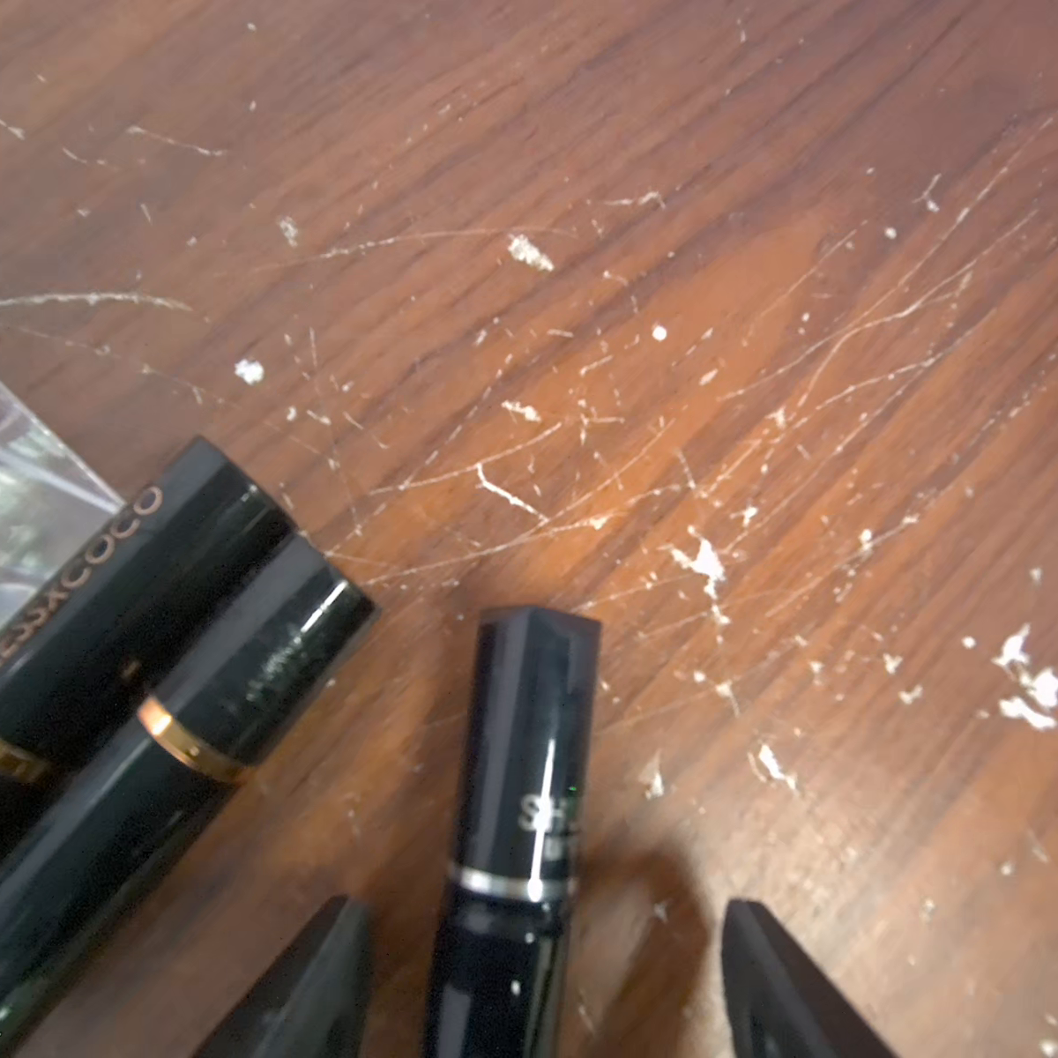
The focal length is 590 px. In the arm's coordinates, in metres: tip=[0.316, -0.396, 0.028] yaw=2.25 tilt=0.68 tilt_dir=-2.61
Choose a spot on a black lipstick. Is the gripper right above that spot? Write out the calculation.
Black lipstick: at (499, 953)
Spot straight below the gripper: (539, 913)
Gap right in the image ≈ -0.007 m
Gap up in the image ≈ -0.001 m
Image right, in the arm's axes = (cos(yaw), sin(yaw)) = (cos(2.25), sin(2.25)) = (-0.628, 0.778)
Image up, in the arm's axes = (-sin(yaw), cos(yaw)) = (-0.778, -0.628)
Move = gap right × image right + gap up × image up = -0.007 × (-0.628, 0.778) + (-0.001) × (-0.778, -0.628) = (0.005, -0.005) m
Goal = tip + move = (0.316, -0.396) + (0.005, -0.005) = (0.321, -0.401) m
Length of the move = √(0.005² + (-0.005)²) = 0.007 m
Lined up (within 0.02 m)? 0.007 < 0.02, so yes
